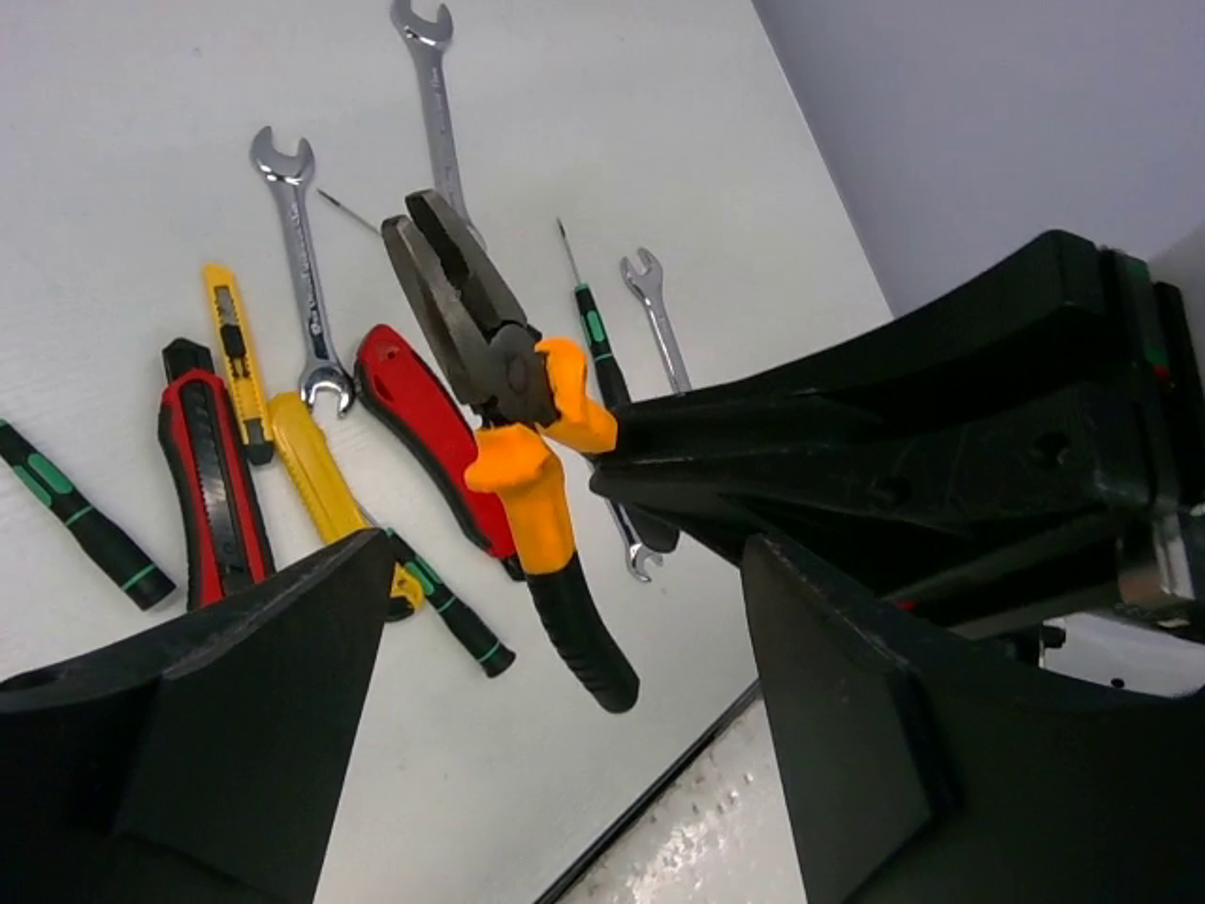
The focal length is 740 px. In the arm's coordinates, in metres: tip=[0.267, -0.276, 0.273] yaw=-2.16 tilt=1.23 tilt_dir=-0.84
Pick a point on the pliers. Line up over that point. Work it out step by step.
Pliers: at (520, 377)
Going straight down, the gripper lands at: (538, 554)
Offset right in the image ≈ -0.013 m
Offset up in the image ≈ 0.034 m
Image right, in the arm's axes = (cos(yaw), sin(yaw)) = (cos(-2.16), sin(-2.16)) = (-0.556, -0.831)
Image up, in the arm's axes = (-sin(yaw), cos(yaw)) = (0.831, -0.556)
Move = offset right × image right + offset up × image up = -0.013 × (-0.556, -0.831) + 0.034 × (0.831, -0.556) = (0.035, -0.008) m
New position = tip + move = (0.267, -0.276) + (0.035, -0.008) = (0.302, -0.284) m
Distance to move = √(0.035² + (-0.008)²) = 0.036 m
Lined up already (within 0.02 m)? 0.036 ≥ 0.02, so no
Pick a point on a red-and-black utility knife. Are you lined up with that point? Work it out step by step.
Red-and-black utility knife: at (198, 428)
Going straight down, the gripper lands at: (538, 554)
Offset right in the image ≈ -0.049 m
Offset up in the image ≈ 0.079 m
Image right, in the arm's axes = (cos(yaw), sin(yaw)) = (cos(-2.16), sin(-2.16)) = (-0.556, -0.831)
Image up, in the arm's axes = (-sin(yaw), cos(yaw)) = (0.831, -0.556)
Move = offset right × image right + offset up × image up = -0.049 × (-0.556, -0.831) + 0.079 × (0.831, -0.556) = (0.093, -0.003) m
New position = tip + move = (0.267, -0.276) + (0.093, -0.003) = (0.360, -0.279) m
Distance to move = √(0.093² + (-0.003)²) = 0.093 m
Lined up (within 0.02 m)? 0.093 ≥ 0.02, so no
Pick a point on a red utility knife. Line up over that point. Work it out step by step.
Red utility knife: at (403, 394)
Going straight down, the gripper lands at: (538, 554)
Offset right in the image ≈ 0.042 m (measured parallel to the ground, though from here the point appears left of the landing spot)
Offset up in the image ≈ 0.112 m
Image right, in the arm's axes = (cos(yaw), sin(yaw)) = (cos(-2.16), sin(-2.16)) = (-0.556, -0.831)
Image up, in the arm's axes = (-sin(yaw), cos(yaw)) = (0.831, -0.556)
Move = offset right × image right + offset up × image up = 0.042 × (-0.556, -0.831) + 0.112 × (0.831, -0.556) = (0.070, -0.097) m
New position = tip + move = (0.267, -0.276) + (0.070, -0.097) = (0.337, -0.373) m
Distance to move = √(0.070² + (-0.097)²) = 0.120 m
Lined up already (within 0.02 m)? 0.120 ≥ 0.02, so no
